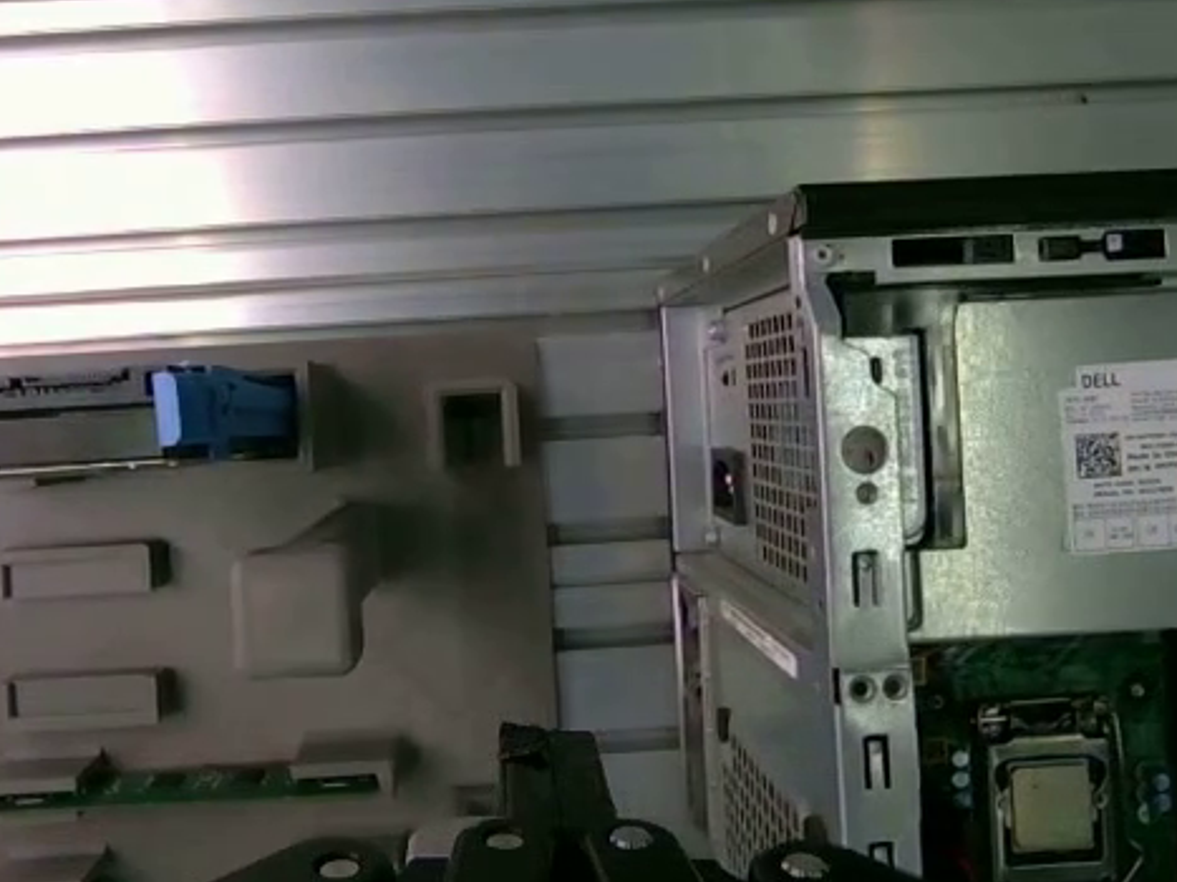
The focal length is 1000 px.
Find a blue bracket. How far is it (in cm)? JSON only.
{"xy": [212, 409], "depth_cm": 23.1}
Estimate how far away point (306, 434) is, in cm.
33.5
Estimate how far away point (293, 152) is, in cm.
38.3
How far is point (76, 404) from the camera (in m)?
0.223
